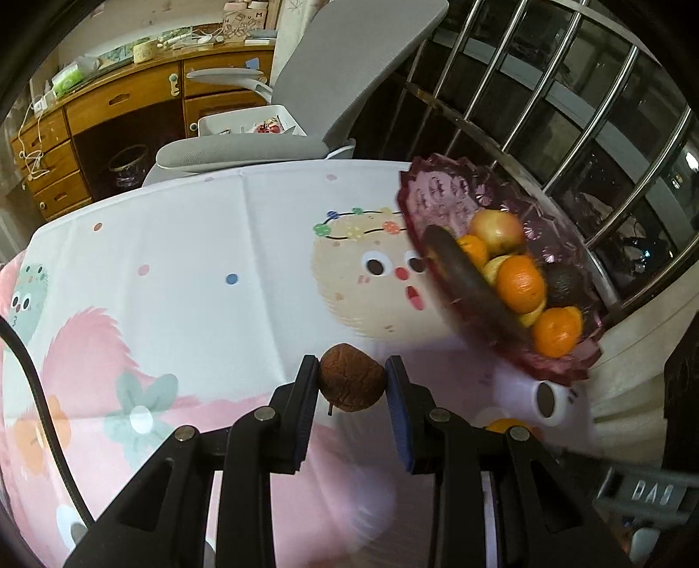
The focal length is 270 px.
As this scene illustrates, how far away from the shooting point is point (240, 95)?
0.713m

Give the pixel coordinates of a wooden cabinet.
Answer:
(105, 131)

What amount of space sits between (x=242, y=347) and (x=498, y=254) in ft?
0.841

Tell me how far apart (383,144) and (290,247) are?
655 millimetres

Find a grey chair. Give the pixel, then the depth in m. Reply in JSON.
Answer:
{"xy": [315, 88], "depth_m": 0.443}

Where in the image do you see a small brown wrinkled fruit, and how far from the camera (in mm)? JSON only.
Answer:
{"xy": [352, 382], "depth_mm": 111}

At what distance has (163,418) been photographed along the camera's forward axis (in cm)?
14.2

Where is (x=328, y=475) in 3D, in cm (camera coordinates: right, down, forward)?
(-1.3, 11.9, 15.2)

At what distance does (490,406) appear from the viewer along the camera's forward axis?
20.2cm

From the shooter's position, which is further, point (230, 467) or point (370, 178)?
point (370, 178)

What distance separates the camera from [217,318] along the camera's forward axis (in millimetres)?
190

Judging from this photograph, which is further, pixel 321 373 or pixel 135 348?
pixel 135 348

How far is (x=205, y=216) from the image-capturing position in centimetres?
23.7

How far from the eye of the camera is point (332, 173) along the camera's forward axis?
31.4cm

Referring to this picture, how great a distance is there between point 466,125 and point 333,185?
1.215 ft

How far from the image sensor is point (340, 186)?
0.304 meters

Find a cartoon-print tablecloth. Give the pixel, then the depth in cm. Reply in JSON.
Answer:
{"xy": [184, 262], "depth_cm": 20.6}

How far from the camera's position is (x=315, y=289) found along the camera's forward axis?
0.733ft

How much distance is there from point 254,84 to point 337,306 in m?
0.780

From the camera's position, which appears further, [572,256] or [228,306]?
[572,256]

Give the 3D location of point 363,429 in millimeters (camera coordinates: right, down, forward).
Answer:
(11, 93, 174)

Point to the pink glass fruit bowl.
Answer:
(420,192)
